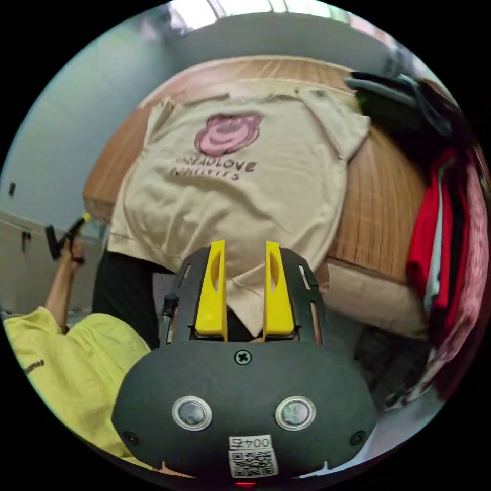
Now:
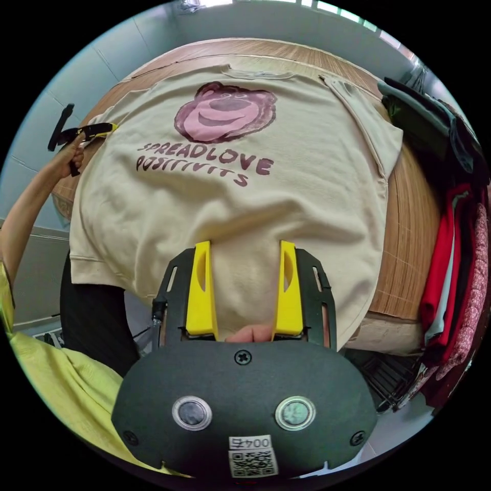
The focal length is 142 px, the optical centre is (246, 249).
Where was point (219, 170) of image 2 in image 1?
[222, 172]
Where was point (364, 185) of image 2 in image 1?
[325, 168]
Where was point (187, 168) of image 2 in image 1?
[204, 173]
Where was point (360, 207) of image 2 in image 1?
[321, 182]
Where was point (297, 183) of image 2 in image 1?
[272, 174]
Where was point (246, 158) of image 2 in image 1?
[239, 163]
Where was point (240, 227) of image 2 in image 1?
[236, 202]
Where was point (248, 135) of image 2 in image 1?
[241, 149]
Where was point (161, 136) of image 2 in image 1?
[186, 153]
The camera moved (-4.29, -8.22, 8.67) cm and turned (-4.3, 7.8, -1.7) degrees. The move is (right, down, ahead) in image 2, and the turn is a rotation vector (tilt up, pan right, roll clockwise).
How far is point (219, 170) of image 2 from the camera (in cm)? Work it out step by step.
Match in image 1: (222, 172)
Lens distortion: too large to triangulate
Depth: about 16.0 cm
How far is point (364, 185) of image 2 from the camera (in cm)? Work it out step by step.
Match in image 1: (325, 168)
Lens distortion: too large to triangulate
Depth: about 15.4 cm
